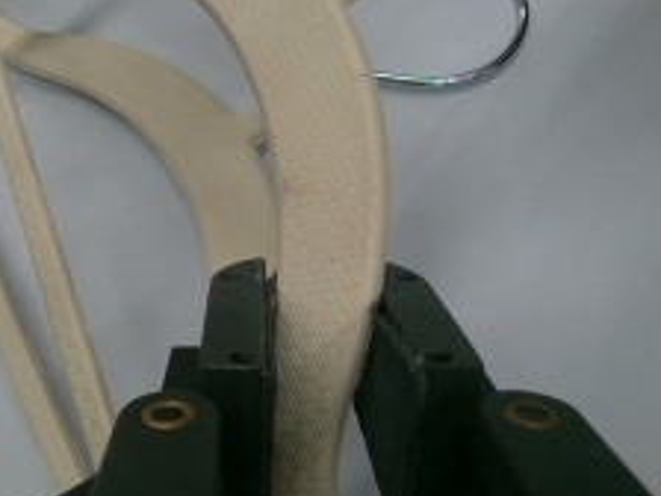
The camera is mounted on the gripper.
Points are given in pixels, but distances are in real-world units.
| the spot at (376, 290) → the spot at (48, 152) length | 0.113 metres. |
| foreground pick, the spot at (565, 13) vs the spot at (81, 243) | The spot at (81, 243). |
| the spot at (343, 317) vs the spot at (72, 261) closest | The spot at (343, 317). |
| the spot at (48, 152) depth value | 0.158 metres. |
| the spot at (343, 317) distance from the spot at (160, 465) | 0.032 metres. |
| foreground pick, the spot at (160, 465) vs the spot at (376, 290) | The spot at (160, 465). |
